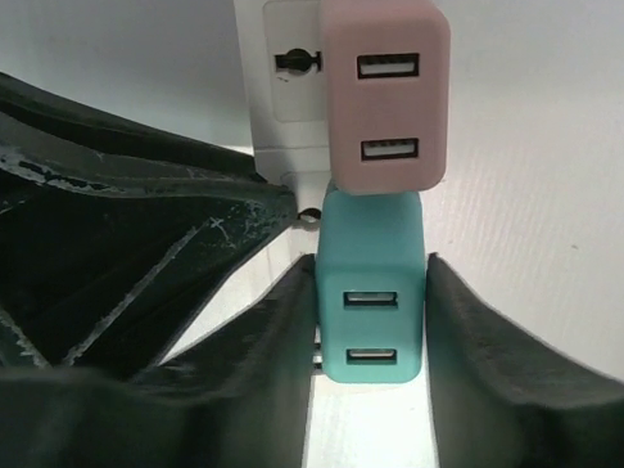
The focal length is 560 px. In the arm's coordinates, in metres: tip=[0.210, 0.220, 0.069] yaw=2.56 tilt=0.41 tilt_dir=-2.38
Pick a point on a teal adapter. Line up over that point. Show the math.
Teal adapter: at (370, 259)
Where the gripper would land: (371, 264)
Offset right in the picture ≈ -0.001 m
Offset up in the picture ≈ 0.015 m
Picture right, in the arm's axes = (cos(yaw), sin(yaw)) = (cos(2.56), sin(2.56)) = (-0.836, 0.549)
Picture up, in the arm's axes = (-sin(yaw), cos(yaw)) = (-0.549, -0.836)
Move = offset right × picture right + offset up × picture up = -0.001 × (-0.836, 0.549) + 0.015 × (-0.549, -0.836) = (-0.007, -0.013) m
New position = tip + move = (0.210, 0.220) + (-0.007, -0.013) = (0.203, 0.207) m
Distance to move = √((-0.007)² + (-0.013)²) = 0.015 m
Lined up already (within 0.02 m)? 0.015 < 0.02, so yes
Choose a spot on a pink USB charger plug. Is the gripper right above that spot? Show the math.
Pink USB charger plug: at (385, 28)
Where the gripper would land: (371, 264)
Offset right in the picture ≈ 0.002 m
Offset up in the picture ≈ 0.064 m
Picture right, in the arm's axes = (cos(yaw), sin(yaw)) = (cos(2.56), sin(2.56)) = (-0.836, 0.549)
Picture up, in the arm's axes = (-sin(yaw), cos(yaw)) = (-0.549, -0.836)
Move = offset right × picture right + offset up × picture up = 0.002 × (-0.836, 0.549) + 0.064 × (-0.549, -0.836) = (-0.037, -0.052) m
New position = tip + move = (0.210, 0.220) + (-0.037, -0.052) = (0.173, 0.168) m
Distance to move = √((-0.037)² + (-0.052)²) = 0.064 m
Lined up (within 0.02 m)? 0.064 ≥ 0.02, so no
